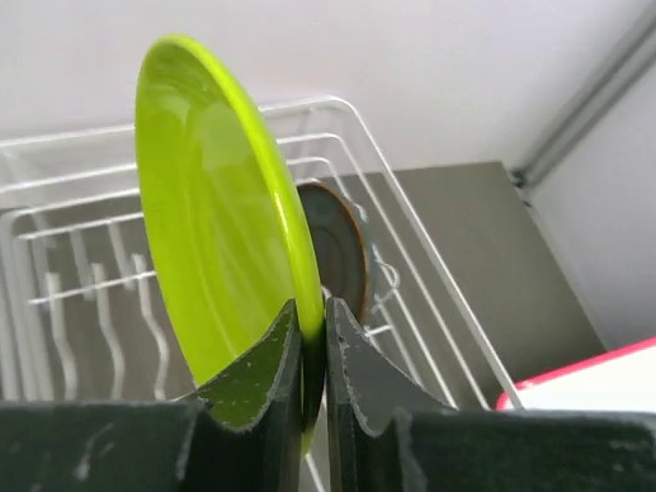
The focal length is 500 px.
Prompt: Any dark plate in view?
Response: yes

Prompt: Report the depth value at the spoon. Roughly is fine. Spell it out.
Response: not in this picture

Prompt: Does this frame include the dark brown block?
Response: no

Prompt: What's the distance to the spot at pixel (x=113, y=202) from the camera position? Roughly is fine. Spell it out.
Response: forty-six centimetres

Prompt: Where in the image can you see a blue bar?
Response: blue bar not found

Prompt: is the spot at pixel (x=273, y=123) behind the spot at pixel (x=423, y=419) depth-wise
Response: yes

